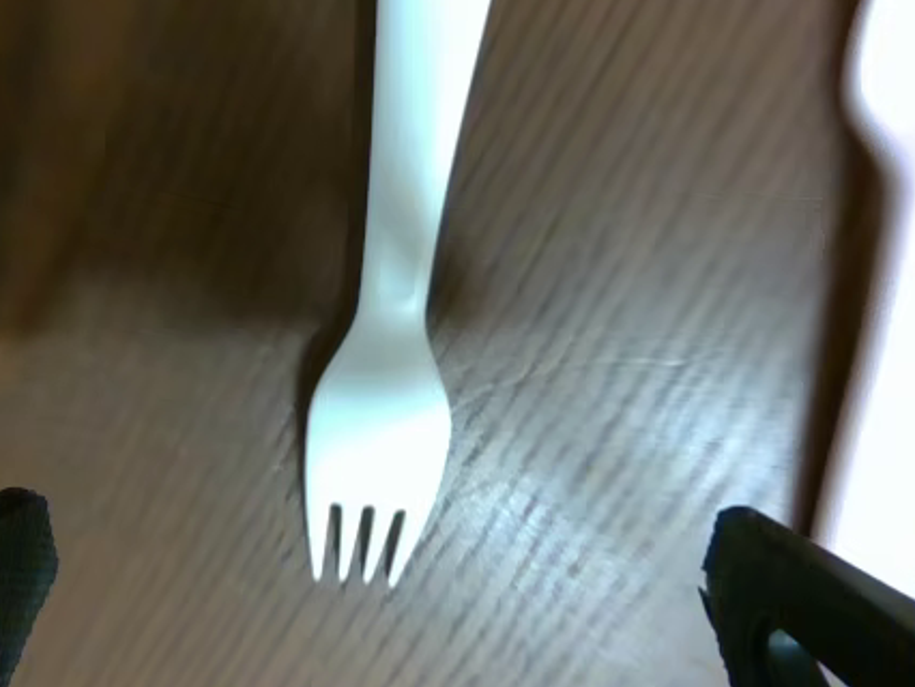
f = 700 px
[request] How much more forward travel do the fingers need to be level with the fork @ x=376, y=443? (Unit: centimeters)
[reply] Approx. 3.4 centimeters.
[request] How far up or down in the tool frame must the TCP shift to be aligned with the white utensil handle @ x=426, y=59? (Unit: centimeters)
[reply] Shift 5.9 centimeters up.
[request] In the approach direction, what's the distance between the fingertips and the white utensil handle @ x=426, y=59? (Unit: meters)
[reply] That'd be 0.056 meters.
